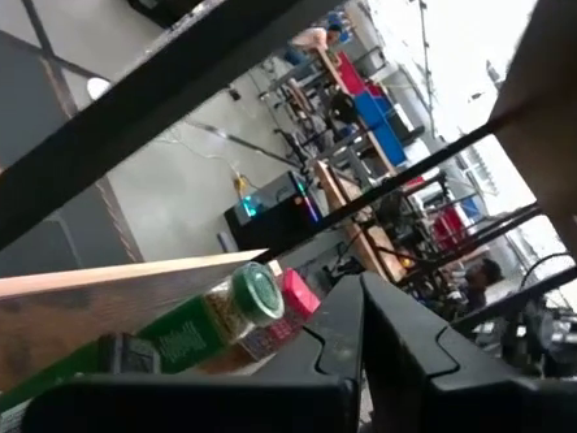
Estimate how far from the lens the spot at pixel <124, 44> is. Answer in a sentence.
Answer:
The spot at pixel <124, 44> lies at roughly 269cm from the camera.
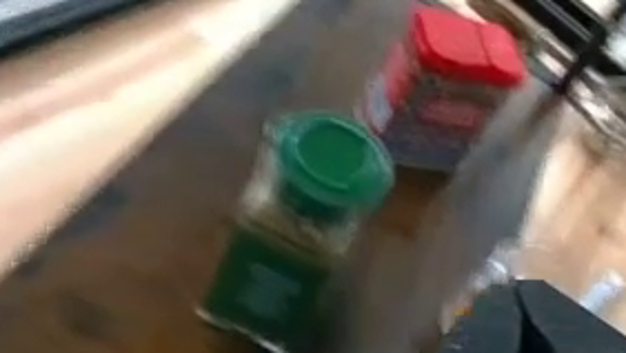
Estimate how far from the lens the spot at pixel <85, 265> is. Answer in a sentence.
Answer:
The spot at pixel <85, 265> lies at roughly 32cm from the camera.
